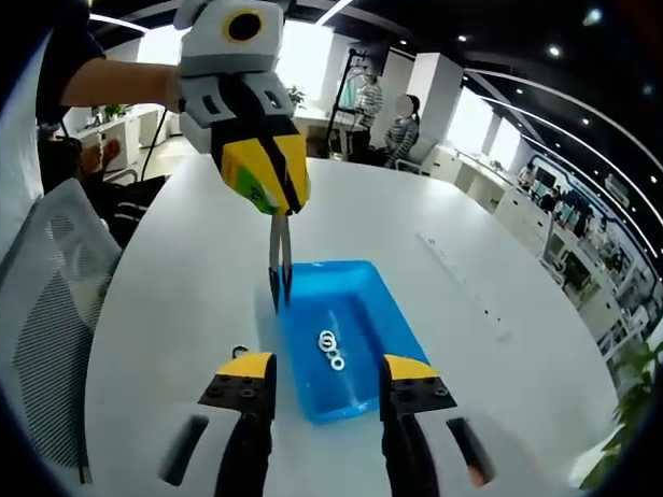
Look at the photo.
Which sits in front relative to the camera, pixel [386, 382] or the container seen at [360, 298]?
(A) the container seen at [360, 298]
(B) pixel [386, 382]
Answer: B
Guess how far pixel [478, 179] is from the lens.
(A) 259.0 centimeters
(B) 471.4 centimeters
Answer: A
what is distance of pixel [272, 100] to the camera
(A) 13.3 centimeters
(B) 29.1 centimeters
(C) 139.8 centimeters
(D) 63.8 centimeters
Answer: A
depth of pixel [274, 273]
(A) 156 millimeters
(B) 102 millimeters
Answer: A
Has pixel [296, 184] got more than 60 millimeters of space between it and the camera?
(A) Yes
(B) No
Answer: A
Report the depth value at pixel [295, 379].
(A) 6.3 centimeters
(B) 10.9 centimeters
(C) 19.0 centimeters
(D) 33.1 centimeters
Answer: C
